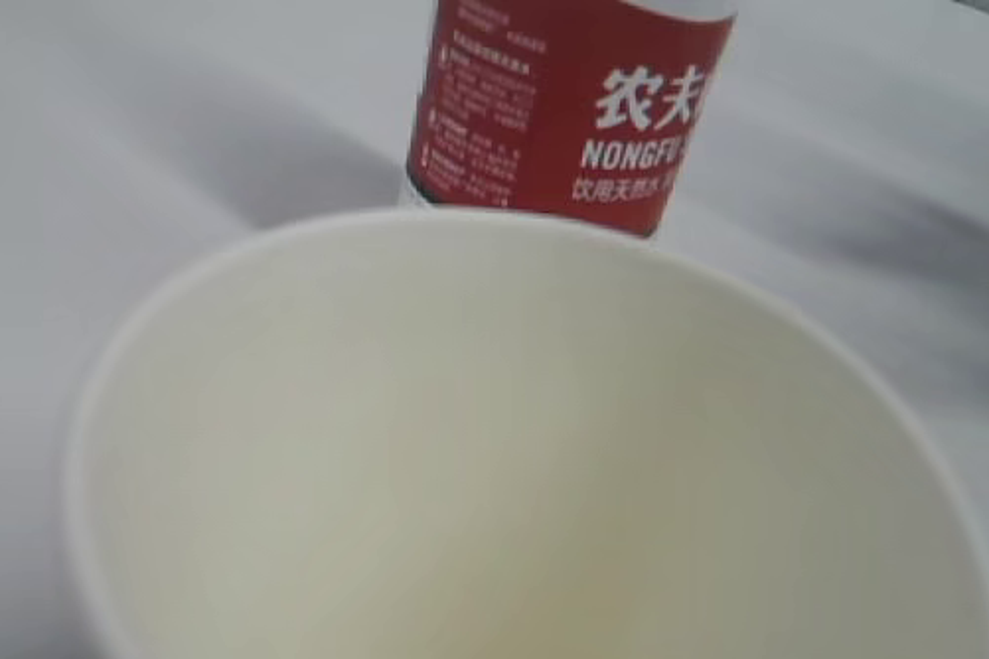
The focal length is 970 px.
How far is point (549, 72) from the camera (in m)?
0.175
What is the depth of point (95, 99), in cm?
30.5
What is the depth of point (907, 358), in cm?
26.0
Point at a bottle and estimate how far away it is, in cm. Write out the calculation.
Pixel: (561, 107)
Edges: (424, 80), (696, 119)
Size in the image = √((696 − 424)² + (119 − 80)²) = 275 px
Actual size ≈ 5.3 cm
Depth = focal length × actual size ÷ size in the image = 970 × 5.3 ÷ 275 = 18.7 cm
